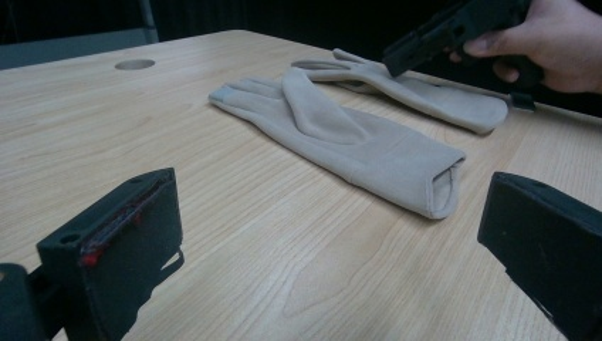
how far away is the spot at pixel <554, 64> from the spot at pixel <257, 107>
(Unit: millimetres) About 271 mm, straight-line.
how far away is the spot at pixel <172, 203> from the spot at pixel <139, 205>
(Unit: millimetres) About 15 mm, straight-line.
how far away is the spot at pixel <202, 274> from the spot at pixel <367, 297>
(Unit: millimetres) About 80 mm, straight-line.
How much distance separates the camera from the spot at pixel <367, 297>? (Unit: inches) The camera is 6 in from the spot at pixel <367, 297>.
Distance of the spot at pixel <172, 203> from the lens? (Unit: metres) Depth: 0.09 m.
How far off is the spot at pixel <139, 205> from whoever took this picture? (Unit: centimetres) It's about 7 cm away.
